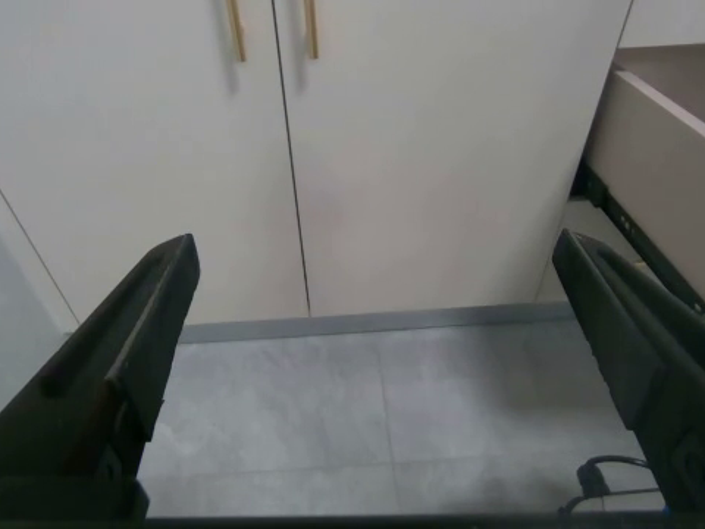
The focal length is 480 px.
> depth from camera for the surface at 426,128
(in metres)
0.619 m
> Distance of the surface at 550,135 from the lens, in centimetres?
64.2 cm
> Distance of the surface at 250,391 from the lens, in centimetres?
84.3 cm
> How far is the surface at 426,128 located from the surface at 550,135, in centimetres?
17.0 cm
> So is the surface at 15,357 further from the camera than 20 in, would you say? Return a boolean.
True
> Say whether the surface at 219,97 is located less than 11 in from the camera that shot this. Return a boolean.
False
